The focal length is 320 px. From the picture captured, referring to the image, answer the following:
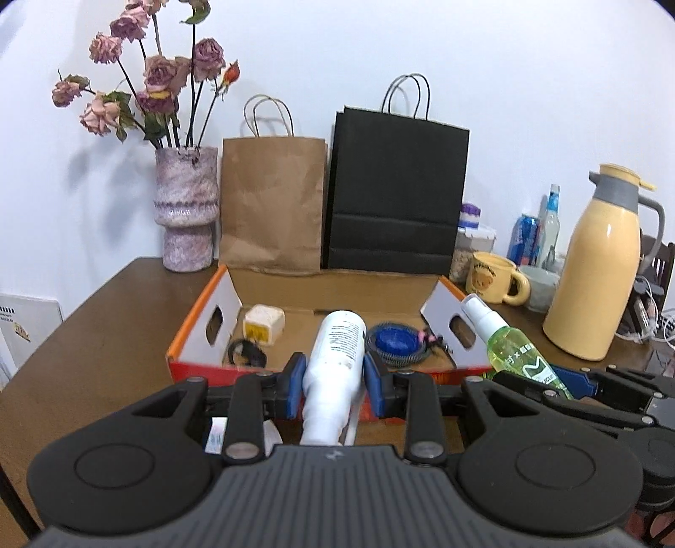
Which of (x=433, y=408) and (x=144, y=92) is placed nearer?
(x=433, y=408)

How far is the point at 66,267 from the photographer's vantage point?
628 mm

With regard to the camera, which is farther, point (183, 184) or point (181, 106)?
point (181, 106)

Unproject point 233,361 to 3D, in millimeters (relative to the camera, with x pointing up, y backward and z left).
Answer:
(-90, -336, 116)

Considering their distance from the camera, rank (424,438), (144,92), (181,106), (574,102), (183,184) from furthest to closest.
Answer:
(574,102) → (181,106) → (183,184) → (144,92) → (424,438)

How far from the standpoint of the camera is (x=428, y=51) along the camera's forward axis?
0.546 m

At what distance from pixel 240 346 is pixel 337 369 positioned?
0.865ft

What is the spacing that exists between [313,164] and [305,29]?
31.6 centimetres

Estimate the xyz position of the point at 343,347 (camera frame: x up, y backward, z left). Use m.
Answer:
(-0.029, -0.138, -0.003)

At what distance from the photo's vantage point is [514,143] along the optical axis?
64.9 centimetres

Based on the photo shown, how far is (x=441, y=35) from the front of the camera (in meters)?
0.529

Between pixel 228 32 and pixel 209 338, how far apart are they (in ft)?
2.041

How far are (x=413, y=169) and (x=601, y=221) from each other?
1.147 feet

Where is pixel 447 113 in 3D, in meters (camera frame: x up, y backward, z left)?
(0.382, -0.611, -0.253)

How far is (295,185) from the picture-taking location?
1.902ft

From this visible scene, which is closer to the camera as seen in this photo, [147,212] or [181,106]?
[181,106]

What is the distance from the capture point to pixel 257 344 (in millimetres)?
378

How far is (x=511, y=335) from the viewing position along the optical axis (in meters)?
0.190

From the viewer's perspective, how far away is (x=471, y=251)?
627 millimetres

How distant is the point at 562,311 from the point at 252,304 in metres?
0.499

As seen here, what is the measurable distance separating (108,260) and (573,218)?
1.309 metres

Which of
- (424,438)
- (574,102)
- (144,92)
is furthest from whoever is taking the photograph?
(574,102)

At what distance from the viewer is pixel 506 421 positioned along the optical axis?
0.214 feet
